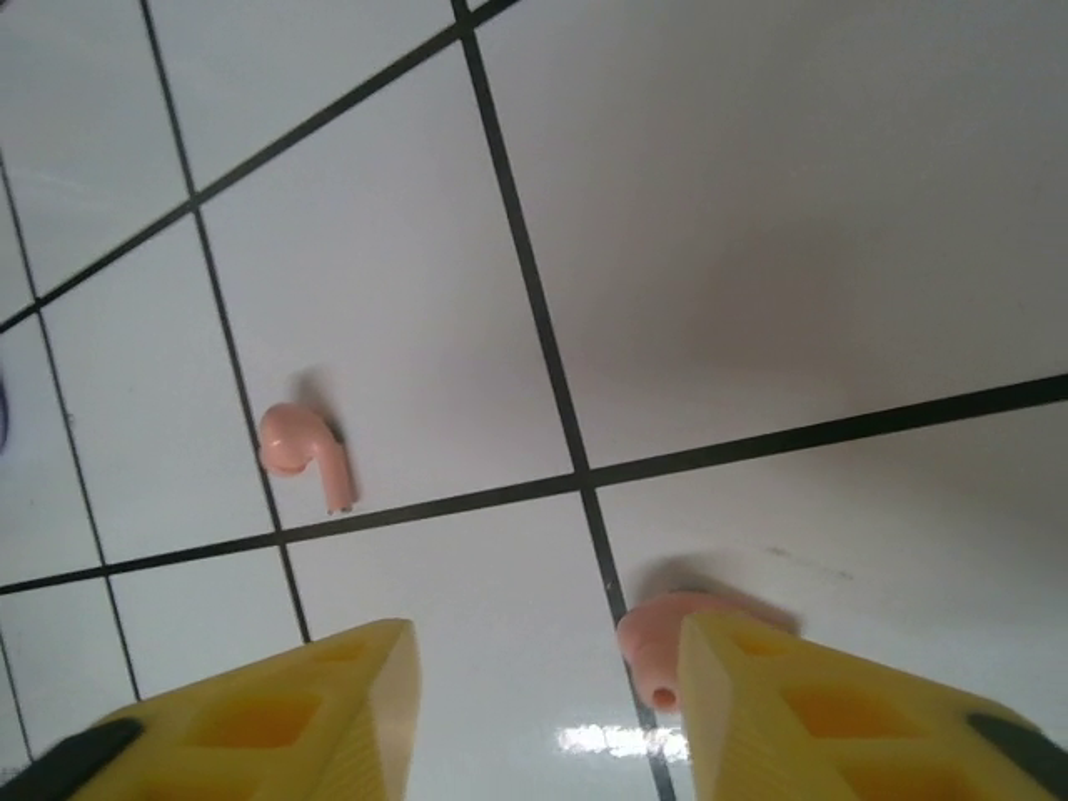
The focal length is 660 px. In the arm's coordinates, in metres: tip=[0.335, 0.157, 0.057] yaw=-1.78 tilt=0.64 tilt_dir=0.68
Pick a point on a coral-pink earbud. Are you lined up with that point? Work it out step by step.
Coral-pink earbud: pixel (653, 631)
Going straight down, the gripper lands at: (660, 560)
Offset right in the picture ≈ 0.002 m
Offset up in the picture ≈ -0.012 m
Picture right, in the arm's axes = (cos(yaw), sin(yaw)) = (cos(-1.78), sin(-1.78)) = (-0.208, -0.978)
Picture up, in the arm's axes = (-sin(yaw), cos(yaw)) = (0.978, -0.208)
Move = offset right × picture right + offset up × picture up = 0.002 × (-0.208, -0.978) + (-0.012) × (0.978, -0.208) = (-0.012, 0.001) m
Goal = tip + move = (0.335, 0.157) + (-0.012, 0.001) = (0.323, 0.158) m
Distance to move = √((-0.012)² + 0.001²) = 0.012 m
Lined up (within 0.02 m)? 0.012 < 0.02, so yes
